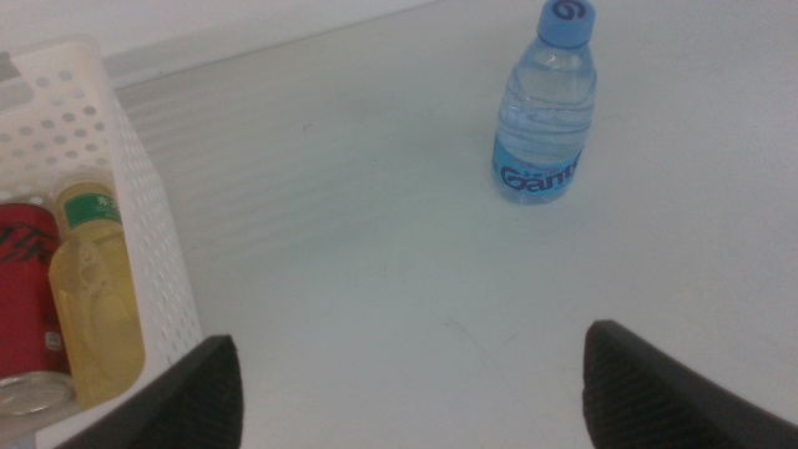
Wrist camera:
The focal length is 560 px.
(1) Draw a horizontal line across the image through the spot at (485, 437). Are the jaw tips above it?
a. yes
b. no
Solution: a.
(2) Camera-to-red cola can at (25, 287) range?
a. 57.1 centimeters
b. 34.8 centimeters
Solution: b.
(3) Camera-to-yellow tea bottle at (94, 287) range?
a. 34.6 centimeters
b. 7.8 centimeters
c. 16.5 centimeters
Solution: a.
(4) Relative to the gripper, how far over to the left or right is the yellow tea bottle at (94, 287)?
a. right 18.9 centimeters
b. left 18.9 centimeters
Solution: b.
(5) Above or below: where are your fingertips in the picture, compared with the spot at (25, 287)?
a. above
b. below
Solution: b.
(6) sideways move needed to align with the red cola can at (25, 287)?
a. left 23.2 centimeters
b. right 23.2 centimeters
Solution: a.
